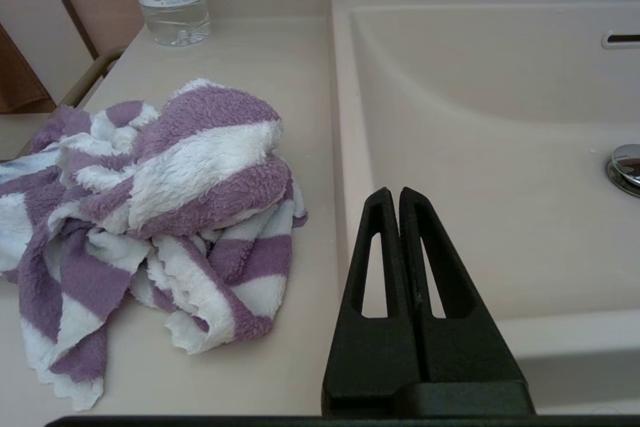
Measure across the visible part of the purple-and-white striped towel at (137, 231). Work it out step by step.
True span: about 14.7 cm
Edges: (17, 282), (288, 168)
Span in the image = sqrt((288 - 17)^2 + (282 - 168)^2) = 294 px
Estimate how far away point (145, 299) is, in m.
0.204
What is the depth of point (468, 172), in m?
0.379
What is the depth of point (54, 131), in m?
0.289
